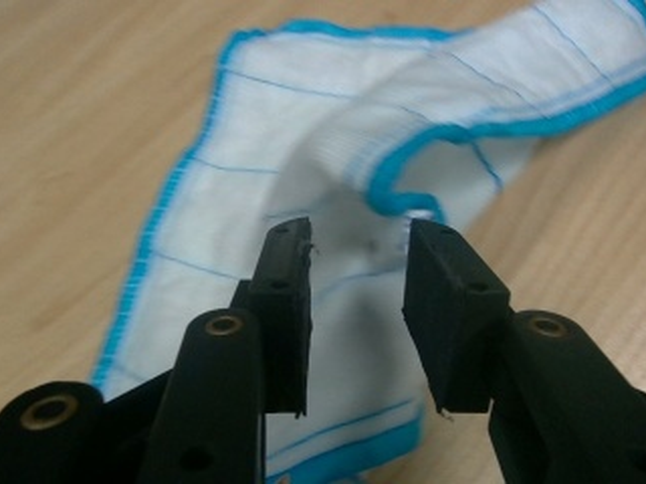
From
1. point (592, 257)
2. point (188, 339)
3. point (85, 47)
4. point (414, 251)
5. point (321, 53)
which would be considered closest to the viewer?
point (188, 339)

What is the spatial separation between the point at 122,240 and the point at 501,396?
164 millimetres

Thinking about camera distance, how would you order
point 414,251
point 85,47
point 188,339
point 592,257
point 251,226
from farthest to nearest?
point 85,47, point 251,226, point 592,257, point 414,251, point 188,339

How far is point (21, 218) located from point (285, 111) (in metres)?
0.13

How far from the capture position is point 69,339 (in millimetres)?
170

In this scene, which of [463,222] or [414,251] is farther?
[463,222]

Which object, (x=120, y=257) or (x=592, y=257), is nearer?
(x=592, y=257)

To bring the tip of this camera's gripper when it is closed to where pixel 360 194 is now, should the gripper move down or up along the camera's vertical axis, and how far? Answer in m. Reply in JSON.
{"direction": "up", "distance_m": 0.023}

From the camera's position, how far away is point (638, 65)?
17.3cm

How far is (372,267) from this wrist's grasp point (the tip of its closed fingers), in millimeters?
37

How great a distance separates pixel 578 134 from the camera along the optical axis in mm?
170

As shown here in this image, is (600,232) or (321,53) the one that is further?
(321,53)

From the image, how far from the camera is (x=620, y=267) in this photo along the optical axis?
146mm

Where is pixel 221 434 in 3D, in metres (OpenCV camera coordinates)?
(-0.012, 0.022, 0.050)

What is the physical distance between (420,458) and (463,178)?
9.7 cm

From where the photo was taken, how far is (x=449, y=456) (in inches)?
5.16

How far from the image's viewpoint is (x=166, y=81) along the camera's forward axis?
0.22 metres

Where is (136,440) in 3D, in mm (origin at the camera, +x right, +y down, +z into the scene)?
(-26, 28, 61)

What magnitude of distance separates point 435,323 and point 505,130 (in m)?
0.10

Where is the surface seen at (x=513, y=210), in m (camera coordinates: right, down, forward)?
(0.070, -0.011, 0.161)

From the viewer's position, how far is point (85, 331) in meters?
0.17

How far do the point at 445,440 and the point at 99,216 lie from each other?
16.5cm

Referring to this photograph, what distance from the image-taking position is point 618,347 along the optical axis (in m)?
0.14

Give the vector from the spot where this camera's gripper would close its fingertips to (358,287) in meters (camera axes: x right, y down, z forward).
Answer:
(0.003, 0.008, 0.034)

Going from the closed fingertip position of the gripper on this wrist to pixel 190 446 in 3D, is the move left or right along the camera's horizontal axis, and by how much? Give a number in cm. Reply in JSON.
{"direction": "left", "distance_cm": 2.3}

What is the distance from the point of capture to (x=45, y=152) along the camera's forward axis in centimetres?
21.7

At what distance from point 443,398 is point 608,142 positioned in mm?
140
